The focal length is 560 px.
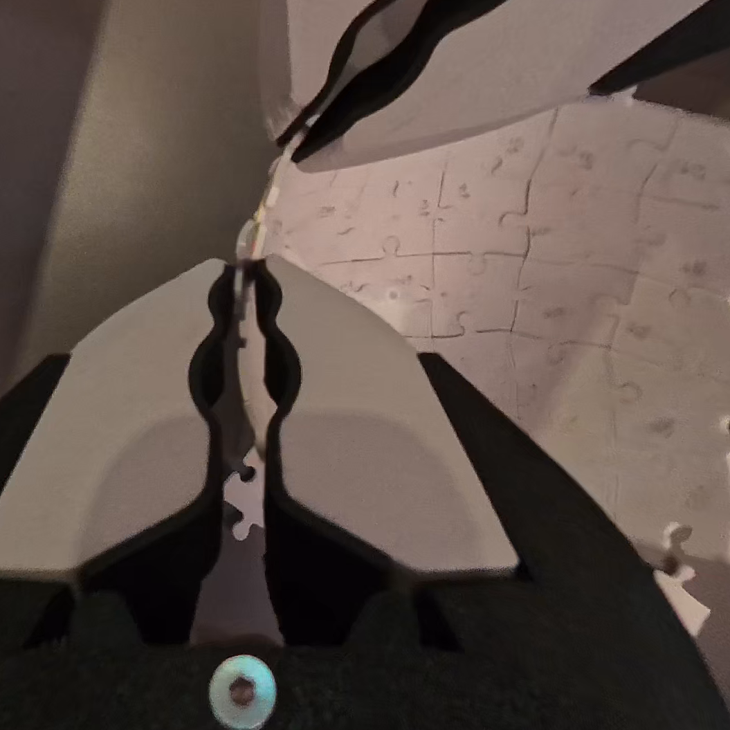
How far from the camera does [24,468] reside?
68 millimetres

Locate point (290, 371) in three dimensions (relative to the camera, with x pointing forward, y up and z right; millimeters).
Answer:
(93, 0, -14)

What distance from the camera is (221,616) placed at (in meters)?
0.184

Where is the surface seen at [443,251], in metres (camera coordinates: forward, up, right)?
(0.176, 0.036, 0.021)

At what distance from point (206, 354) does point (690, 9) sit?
0.286 ft

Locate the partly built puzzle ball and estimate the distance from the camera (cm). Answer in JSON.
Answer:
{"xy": [543, 288], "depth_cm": 17.9}

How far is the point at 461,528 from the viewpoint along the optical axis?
0.073m

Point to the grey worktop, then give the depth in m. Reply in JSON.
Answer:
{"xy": [147, 1], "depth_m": 0.158}

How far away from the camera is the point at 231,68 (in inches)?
6.68

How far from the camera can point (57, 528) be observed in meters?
0.063

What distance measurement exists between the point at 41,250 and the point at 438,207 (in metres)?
0.122

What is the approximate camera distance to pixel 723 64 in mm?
235

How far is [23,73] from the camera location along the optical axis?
14.7cm

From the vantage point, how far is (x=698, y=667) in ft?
0.218
